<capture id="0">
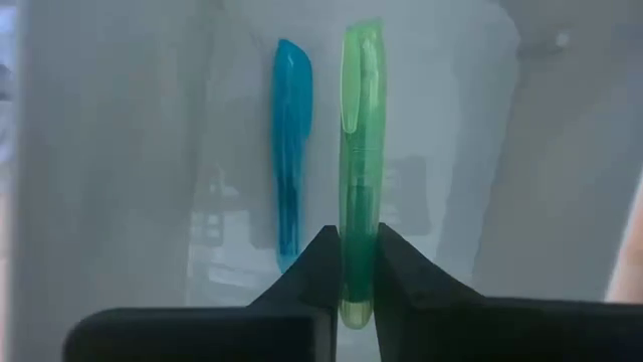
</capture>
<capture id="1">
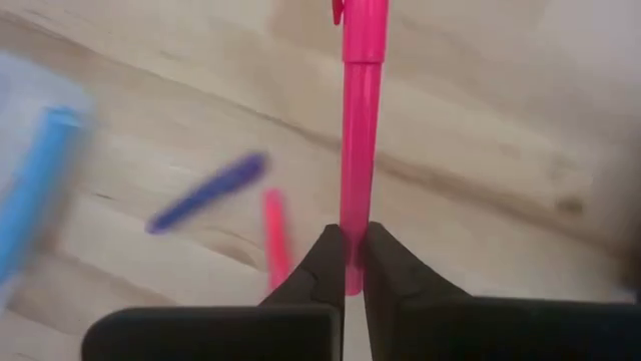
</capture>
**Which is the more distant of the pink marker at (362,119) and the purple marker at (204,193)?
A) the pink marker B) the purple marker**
B

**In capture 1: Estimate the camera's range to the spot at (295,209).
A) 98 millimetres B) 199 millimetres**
B

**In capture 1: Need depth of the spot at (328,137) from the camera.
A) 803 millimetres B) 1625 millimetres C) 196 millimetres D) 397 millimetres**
C

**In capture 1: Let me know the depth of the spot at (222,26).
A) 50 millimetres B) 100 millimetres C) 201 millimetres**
C

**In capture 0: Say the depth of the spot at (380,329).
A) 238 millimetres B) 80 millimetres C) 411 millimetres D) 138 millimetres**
B

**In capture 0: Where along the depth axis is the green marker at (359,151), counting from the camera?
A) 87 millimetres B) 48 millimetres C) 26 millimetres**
A

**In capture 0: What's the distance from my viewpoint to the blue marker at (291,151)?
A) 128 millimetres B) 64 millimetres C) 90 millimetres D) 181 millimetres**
A

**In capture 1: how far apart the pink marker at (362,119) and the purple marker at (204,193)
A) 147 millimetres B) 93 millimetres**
A

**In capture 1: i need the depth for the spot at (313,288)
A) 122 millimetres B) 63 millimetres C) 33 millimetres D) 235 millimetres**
B

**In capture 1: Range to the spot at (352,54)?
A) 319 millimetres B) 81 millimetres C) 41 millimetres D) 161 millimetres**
B

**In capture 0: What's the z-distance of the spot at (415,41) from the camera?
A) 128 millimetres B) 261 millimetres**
A

